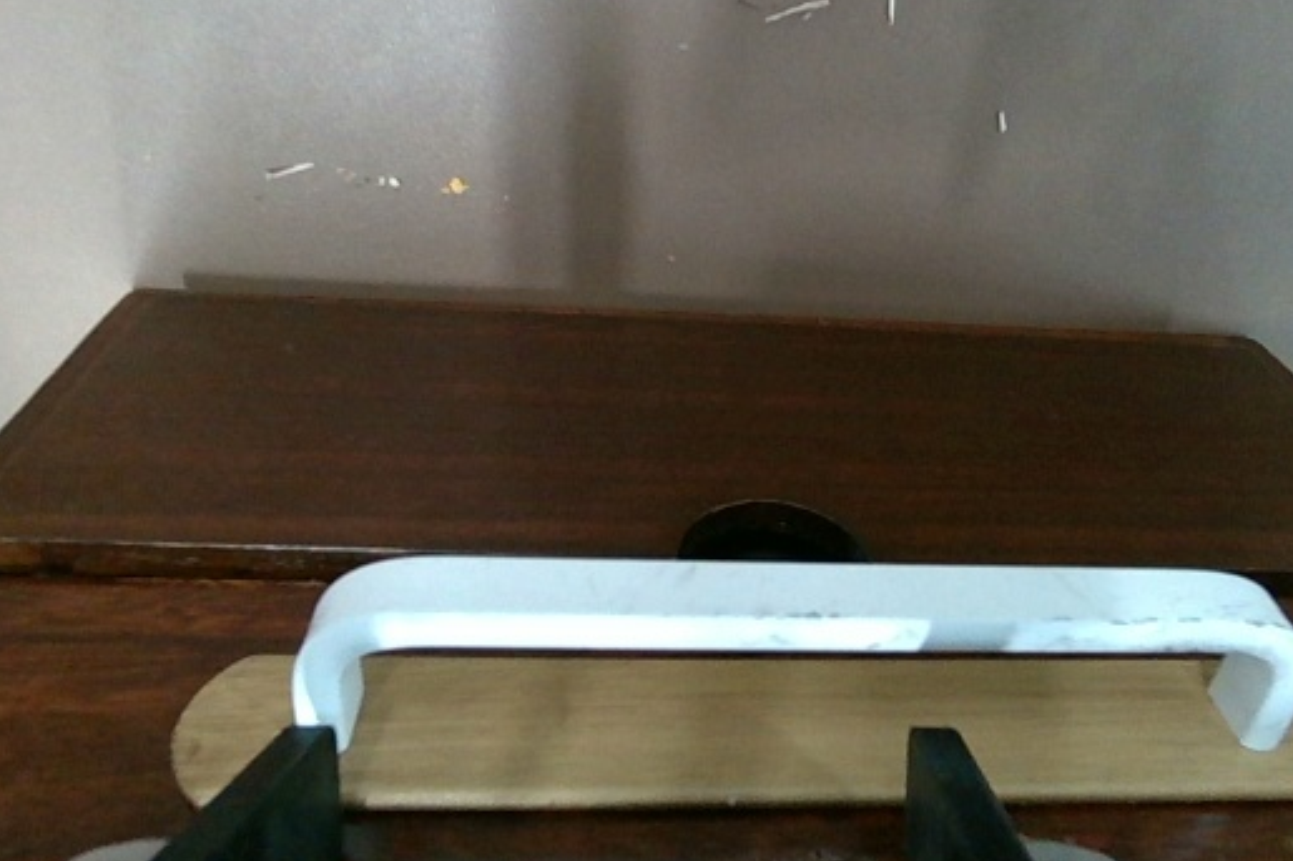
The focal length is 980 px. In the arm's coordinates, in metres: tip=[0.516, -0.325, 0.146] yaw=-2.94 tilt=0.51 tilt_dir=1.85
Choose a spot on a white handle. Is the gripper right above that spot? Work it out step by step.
White handle: at (804, 608)
Going straight down, the gripper lands at: (622, 752)
Error right in the image ≈ 0.029 m
Error up in the image ≈ 0.033 m
Image right, in the arm's axes = (cos(yaw), sin(yaw)) = (cos(-2.94), sin(-2.94)) = (-0.980, -0.200)
Image up, in the arm's axes = (-sin(yaw), cos(yaw)) = (0.200, -0.980)
Move = error right × image right + error up × image up = 0.029 × (-0.980, -0.200) + 0.033 × (0.200, -0.980) = (-0.022, -0.038) m
Goal = tip + move = (0.516, -0.325) + (-0.022, -0.038) = (0.494, -0.363) m
Length of the move = √((-0.022)² + (-0.038)²) = 0.044 m
Lined up (within 0.02 m)? 0.044 ≥ 0.02, so no
